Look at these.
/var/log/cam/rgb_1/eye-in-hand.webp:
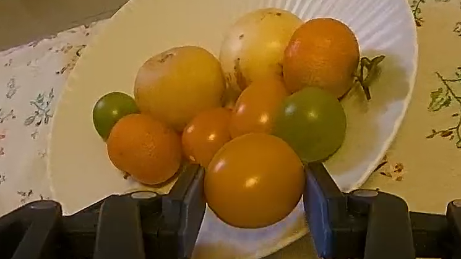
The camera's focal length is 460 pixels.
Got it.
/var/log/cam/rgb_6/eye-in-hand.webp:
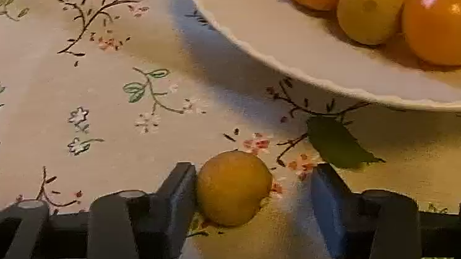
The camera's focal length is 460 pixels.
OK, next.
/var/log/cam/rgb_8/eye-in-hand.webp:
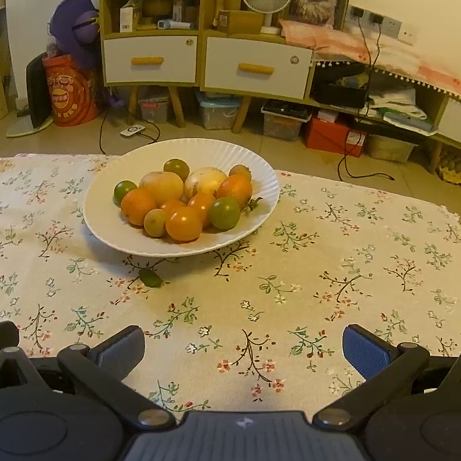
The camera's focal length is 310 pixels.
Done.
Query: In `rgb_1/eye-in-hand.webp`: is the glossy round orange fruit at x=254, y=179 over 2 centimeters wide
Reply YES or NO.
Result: YES.
